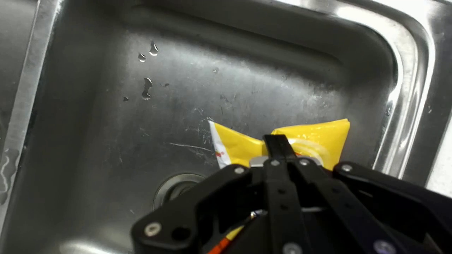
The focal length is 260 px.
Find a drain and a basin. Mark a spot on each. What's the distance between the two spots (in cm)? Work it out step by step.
Drain: at (179, 183), depth ≈ 38.9 cm
Basin: at (143, 68), depth ≈ 38.3 cm
Gap in the image plane ≈ 18.0 cm
Depth gap = 38.9 - 38.3 = 0.6 cm
Total distance = √(gap in the image plane² + depth gap²) = √(18.0² + 0.6²) = 18.0 cm
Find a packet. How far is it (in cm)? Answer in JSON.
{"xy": [316, 139], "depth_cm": 17.7}
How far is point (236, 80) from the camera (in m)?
0.372
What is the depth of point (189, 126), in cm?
38.2
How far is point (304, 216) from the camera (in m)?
0.093
